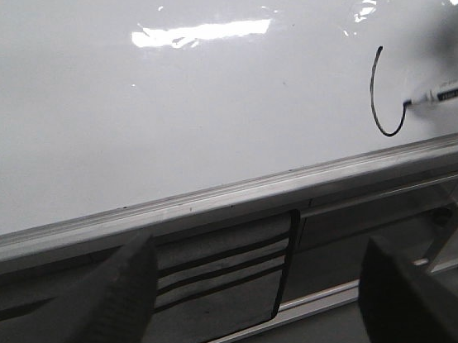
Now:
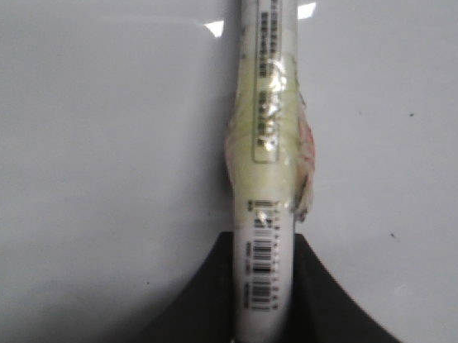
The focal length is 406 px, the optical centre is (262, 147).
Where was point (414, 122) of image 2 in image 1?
[296, 29]
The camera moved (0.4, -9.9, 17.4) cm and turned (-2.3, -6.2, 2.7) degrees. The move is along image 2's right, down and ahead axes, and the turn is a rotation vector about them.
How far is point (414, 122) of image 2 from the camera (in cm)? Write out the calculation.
In image 1: (296, 29)
Lens distortion: small
With the camera's turn undone = (296, 29) rotated by (2.3, 6.2, -2.7) degrees = (335, 7)
Disparity in y = 7 − 122 = -115 px
Pixels from centre = 7 − 147 = -140 px
Depth = (focal length × move down − pixels from centre × move ahead) / disparity = (406 × (-9.9) − (-140) × 17.4) / (-115) = (-4019.4 − (-2436)) / (-115) = -1583.4 / (-115) = 13.8 cm
